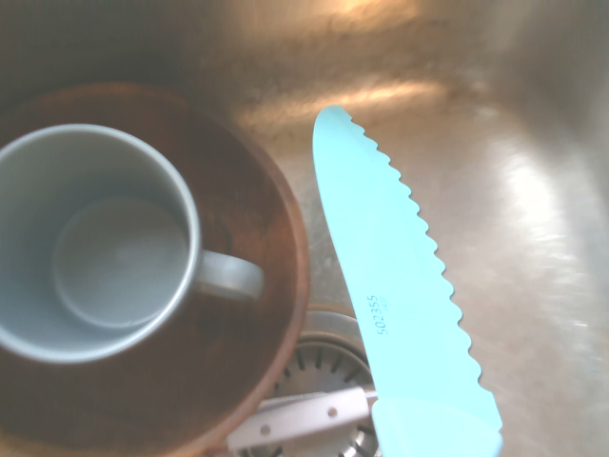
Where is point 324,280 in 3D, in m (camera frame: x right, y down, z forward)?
(0.010, 0.031, 0.309)

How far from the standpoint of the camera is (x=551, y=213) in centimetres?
31.8

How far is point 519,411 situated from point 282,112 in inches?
7.88

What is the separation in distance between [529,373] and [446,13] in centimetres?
18.9

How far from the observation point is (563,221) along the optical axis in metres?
0.315

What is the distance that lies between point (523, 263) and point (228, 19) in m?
0.197

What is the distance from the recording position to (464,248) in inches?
12.40

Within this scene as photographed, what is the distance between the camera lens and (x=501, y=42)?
1.014 feet

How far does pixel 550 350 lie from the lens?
0.302 meters

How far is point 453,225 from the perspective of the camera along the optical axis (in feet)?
1.042

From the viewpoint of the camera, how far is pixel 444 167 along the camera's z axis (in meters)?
0.323

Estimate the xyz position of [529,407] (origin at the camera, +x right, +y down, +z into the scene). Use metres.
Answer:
(0.113, 0.093, 0.295)

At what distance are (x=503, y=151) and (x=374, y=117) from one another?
7.5cm

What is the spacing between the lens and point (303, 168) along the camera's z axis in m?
0.322
